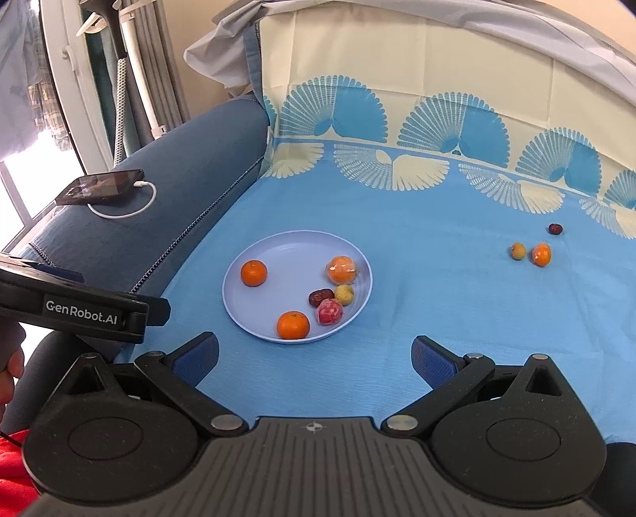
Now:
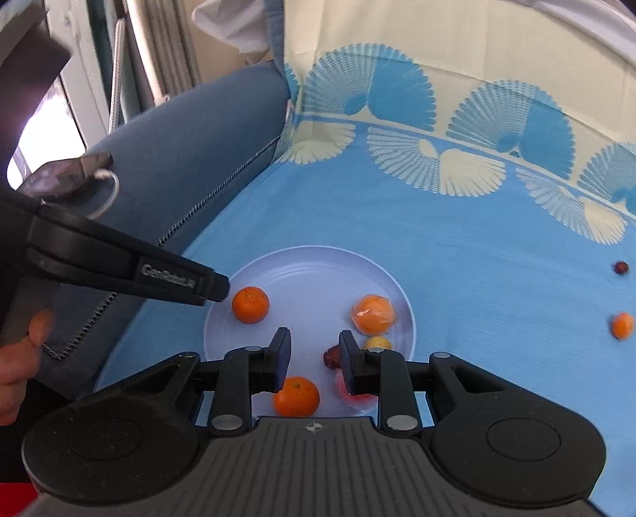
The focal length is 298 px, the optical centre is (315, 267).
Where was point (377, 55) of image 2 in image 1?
[337, 84]
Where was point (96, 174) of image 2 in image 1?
[135, 183]
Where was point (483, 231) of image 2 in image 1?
[427, 213]
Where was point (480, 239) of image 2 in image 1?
[424, 218]
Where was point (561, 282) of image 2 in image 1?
[495, 243]
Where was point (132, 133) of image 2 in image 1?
[152, 153]
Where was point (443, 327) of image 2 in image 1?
[395, 278]
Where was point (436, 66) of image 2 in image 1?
[385, 89]
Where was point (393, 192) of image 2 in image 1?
[355, 192]
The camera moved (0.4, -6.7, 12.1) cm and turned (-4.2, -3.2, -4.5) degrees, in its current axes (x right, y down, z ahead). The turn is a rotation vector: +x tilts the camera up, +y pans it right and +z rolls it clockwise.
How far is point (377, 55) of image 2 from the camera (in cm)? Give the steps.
Same point in image 1: (337, 84)
Lens distortion: too large to triangulate
Depth ≈ 44.6 cm
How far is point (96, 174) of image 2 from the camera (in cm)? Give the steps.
Same point in image 1: (135, 183)
Lens distortion: too large to triangulate
Depth ≈ 23.9 cm
